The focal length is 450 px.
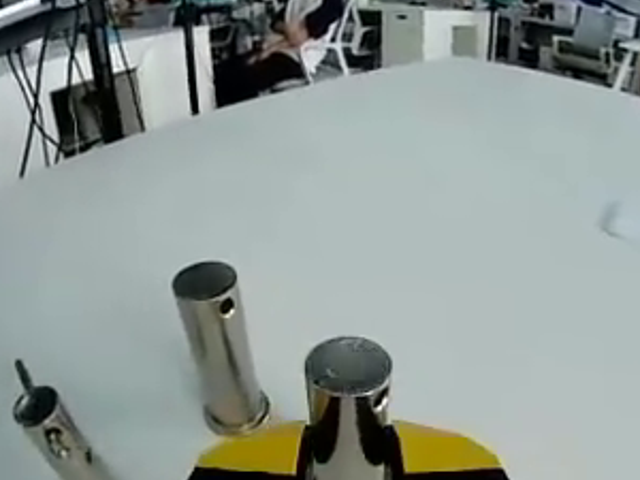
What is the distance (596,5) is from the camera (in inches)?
142.46

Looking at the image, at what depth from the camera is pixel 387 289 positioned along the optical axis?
0.224 m

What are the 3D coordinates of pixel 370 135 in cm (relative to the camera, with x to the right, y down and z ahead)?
(4.8, -10.1, 42.6)

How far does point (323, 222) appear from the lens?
284 mm

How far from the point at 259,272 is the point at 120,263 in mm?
86

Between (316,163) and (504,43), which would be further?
(504,43)

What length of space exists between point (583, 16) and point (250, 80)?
371.2 centimetres

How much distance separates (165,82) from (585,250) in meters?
1.831

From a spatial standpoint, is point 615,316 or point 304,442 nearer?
point 304,442

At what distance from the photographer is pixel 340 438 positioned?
0.101 metres

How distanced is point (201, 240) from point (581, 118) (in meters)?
0.496

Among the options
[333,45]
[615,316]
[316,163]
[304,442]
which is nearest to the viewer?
[304,442]

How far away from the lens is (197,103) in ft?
5.575

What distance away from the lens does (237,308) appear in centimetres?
13.0

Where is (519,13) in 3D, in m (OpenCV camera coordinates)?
(2.191, -2.469, 4.173)

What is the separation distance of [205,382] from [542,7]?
5332mm

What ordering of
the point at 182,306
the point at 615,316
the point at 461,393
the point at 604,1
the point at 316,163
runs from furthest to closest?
the point at 604,1, the point at 316,163, the point at 615,316, the point at 461,393, the point at 182,306

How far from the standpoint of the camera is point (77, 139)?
2109mm

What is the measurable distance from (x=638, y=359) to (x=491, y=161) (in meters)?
0.237

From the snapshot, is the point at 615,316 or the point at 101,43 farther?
the point at 101,43

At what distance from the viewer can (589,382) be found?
161 mm

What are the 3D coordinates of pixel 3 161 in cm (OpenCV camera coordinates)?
(-127.6, -30.7, 147.6)

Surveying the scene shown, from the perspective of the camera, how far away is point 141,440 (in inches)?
5.82
